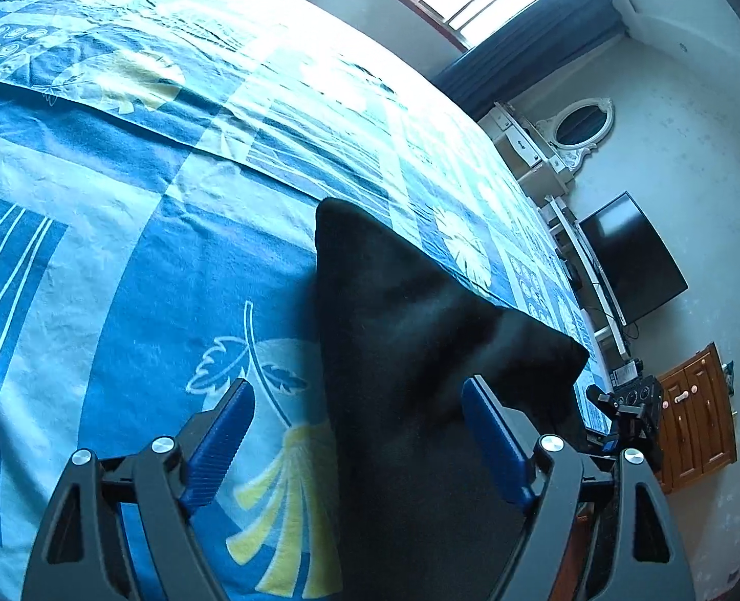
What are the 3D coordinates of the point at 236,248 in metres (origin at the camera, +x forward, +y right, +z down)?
(0.166, -0.075, -0.029)

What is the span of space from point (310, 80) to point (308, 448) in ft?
1.465

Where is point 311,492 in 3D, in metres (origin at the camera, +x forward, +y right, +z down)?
(0.127, -0.027, 0.090)

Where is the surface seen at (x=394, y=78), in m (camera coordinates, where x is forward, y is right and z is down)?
(0.711, 0.073, -0.609)

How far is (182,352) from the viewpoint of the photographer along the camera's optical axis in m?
0.121

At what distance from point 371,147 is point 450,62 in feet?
9.729

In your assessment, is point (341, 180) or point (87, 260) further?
point (341, 180)

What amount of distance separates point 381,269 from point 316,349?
59 mm

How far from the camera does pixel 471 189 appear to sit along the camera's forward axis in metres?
0.576

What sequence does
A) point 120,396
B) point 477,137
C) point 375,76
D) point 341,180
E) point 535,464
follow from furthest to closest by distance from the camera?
point 477,137 > point 375,76 > point 341,180 > point 120,396 > point 535,464

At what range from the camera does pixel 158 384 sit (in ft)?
0.349

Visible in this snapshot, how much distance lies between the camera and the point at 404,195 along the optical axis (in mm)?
343

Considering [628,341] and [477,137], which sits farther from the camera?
[628,341]

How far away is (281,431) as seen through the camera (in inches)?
5.31

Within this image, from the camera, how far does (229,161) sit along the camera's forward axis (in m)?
0.192

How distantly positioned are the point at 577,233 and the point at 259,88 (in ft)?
7.639

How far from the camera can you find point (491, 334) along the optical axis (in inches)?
9.24

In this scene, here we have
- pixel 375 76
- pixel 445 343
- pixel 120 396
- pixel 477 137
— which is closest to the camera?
pixel 120 396

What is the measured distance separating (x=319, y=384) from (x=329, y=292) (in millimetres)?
49

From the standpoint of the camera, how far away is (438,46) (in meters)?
2.173

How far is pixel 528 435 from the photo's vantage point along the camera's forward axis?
0.080 meters

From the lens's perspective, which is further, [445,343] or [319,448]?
[445,343]

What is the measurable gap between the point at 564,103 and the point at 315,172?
3.415 metres
